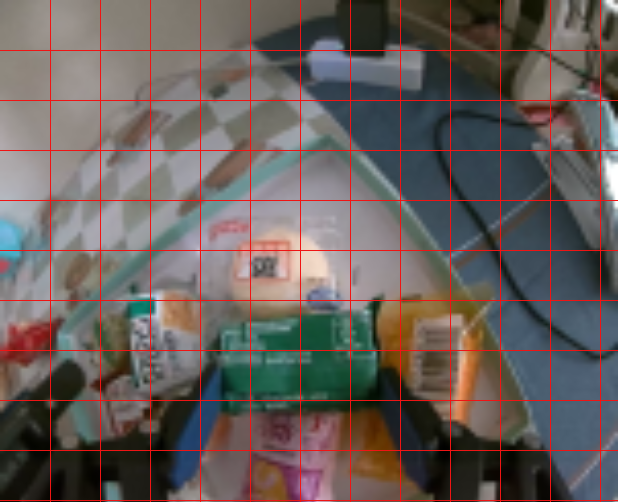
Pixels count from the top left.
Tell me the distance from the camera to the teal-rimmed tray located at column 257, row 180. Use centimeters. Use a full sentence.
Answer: From the lens, the teal-rimmed tray located at column 257, row 180 is about 20.5 cm away.
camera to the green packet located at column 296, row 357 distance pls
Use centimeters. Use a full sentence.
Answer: Relative to the camera, the green packet located at column 296, row 357 sits at a depth of 11.2 cm.
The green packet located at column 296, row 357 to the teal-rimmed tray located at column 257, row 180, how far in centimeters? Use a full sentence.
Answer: In the real scene, the green packet located at column 296, row 357 and the teal-rimmed tray located at column 257, row 180 are separated by 13.7 cm, point to point.
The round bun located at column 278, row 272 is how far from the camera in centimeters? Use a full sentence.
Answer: The range from the camera to the round bun located at column 278, row 272 is 15.0 cm.
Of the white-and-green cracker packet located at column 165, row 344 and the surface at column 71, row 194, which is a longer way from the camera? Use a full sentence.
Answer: In terms of distance to the camera, between the white-and-green cracker packet located at column 165, row 344 and the surface at column 71, row 194 the larger belongs to the surface at column 71, row 194.
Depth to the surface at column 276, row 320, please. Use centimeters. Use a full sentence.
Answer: The depth of the surface at column 276, row 320 is 12.2 cm.
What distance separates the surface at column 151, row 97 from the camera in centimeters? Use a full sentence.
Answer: As far as I can tell, the surface at column 151, row 97 is 32.3 cm from the camera.
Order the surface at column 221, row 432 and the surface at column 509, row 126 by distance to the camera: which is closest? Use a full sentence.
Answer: Of the surface at column 221, row 432 and the surface at column 509, row 126, the shallower in depth is the surface at column 221, row 432.
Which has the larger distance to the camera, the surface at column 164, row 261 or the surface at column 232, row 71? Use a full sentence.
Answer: Measured from the camera, the farther of the surface at column 164, row 261 and the surface at column 232, row 71 is the surface at column 232, row 71.
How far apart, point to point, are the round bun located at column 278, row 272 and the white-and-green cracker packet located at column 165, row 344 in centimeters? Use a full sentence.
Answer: In the real scene, the round bun located at column 278, row 272 and the white-and-green cracker packet located at column 165, row 344 are separated by 8.3 cm, point to point.
